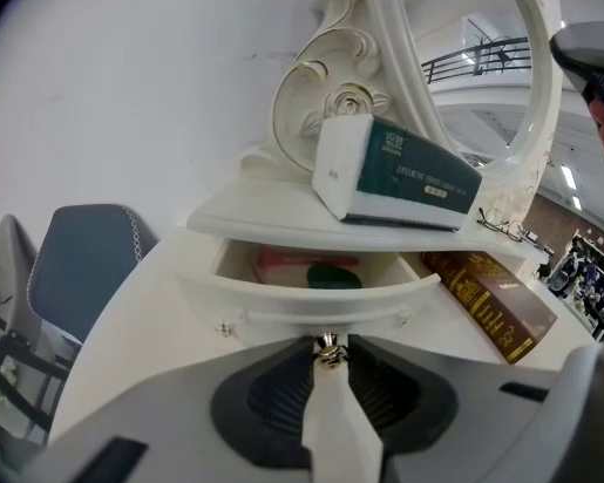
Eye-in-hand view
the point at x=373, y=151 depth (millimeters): 102
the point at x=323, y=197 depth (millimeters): 165
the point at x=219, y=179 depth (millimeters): 259
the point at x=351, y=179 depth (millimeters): 113
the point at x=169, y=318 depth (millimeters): 152
